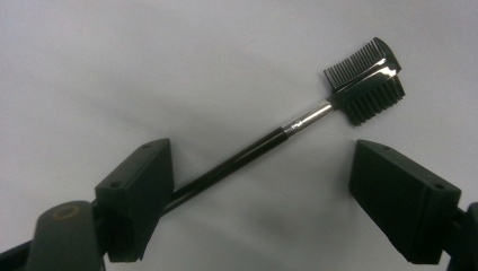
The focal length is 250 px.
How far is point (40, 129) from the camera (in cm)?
11.3
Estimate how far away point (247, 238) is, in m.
0.120
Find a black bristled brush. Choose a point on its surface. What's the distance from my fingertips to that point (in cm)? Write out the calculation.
Where the fingertips would meet: pixel (258, 149), depth ~ 11.2 cm
Black bristled brush: pixel (368, 90), depth ~ 10.2 cm
Forward = object depth - fingertip depth = 10.2 - 11.2 = -1.0 cm
Right of the fingertips ~ 4.5 cm
Down from the fingertips ~ -2.5 cm
Distance = sqrt(forward**2 + right**2 + down**2) = sqrt((-1.0)**2 + 4.5**2 + (-2.5)**2) = 5.2 cm
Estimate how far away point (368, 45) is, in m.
0.101
